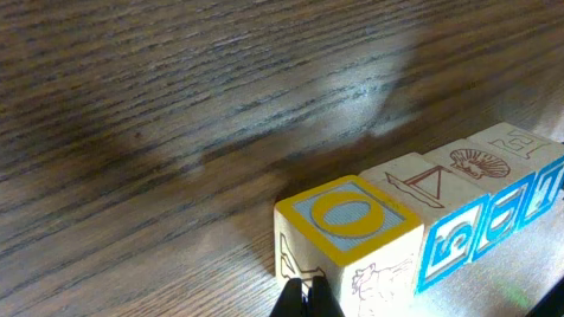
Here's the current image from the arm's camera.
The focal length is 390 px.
> How much distance separates the camera from the spot at x=149, y=264?
Roughly 9.6 centimetres
> How much is the distance from the spot at x=226, y=182 to the spot at x=149, y=264?
Roughly 2.7 centimetres
> Find the difference in distance from the camera, the spot at x=455, y=292 versus the spot at x=226, y=182.
Roughly 12.5 centimetres
